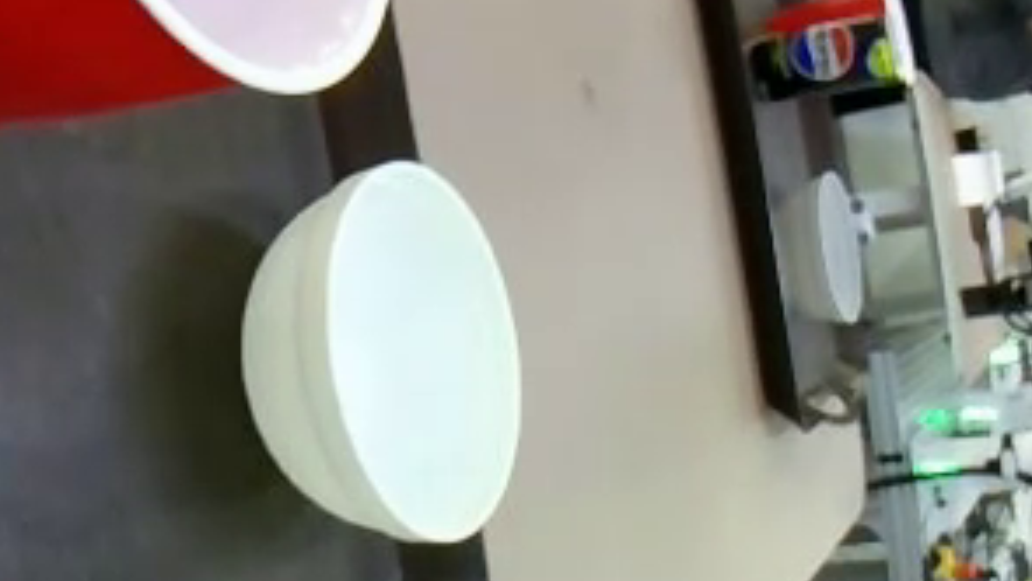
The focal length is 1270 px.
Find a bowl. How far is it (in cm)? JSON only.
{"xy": [376, 334], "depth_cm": 34.6}
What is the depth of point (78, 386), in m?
0.32
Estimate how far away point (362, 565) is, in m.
0.42
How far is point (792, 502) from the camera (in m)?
0.96
